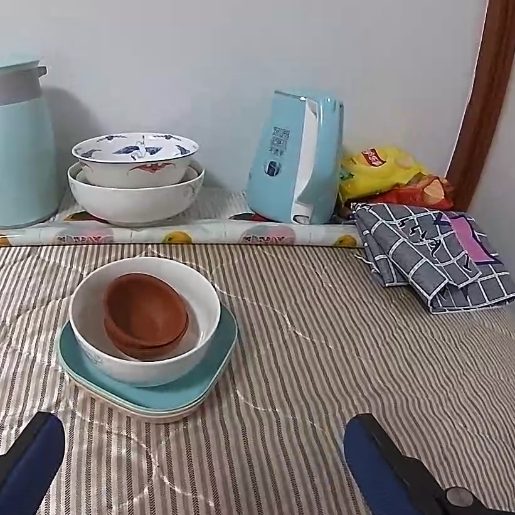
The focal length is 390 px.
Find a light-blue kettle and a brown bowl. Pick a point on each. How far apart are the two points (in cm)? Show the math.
Light-blue kettle: pixel (14, 166), depth ≈ 45.4 cm
Brown bowl: pixel (146, 316), depth ≈ 32.8 cm
Offset in the image plane ≈ 29.3 cm
Depth offset = 45.4 - 32.8 = 12.6 cm
Total distance = √(offset in the image plane² + depth offset²) = √(29.3² + 12.6²) = 31.9 cm
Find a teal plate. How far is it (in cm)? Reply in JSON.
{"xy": [177, 396], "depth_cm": 30.3}
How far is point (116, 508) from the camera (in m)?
0.253
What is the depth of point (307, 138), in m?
0.480
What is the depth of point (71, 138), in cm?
57.2
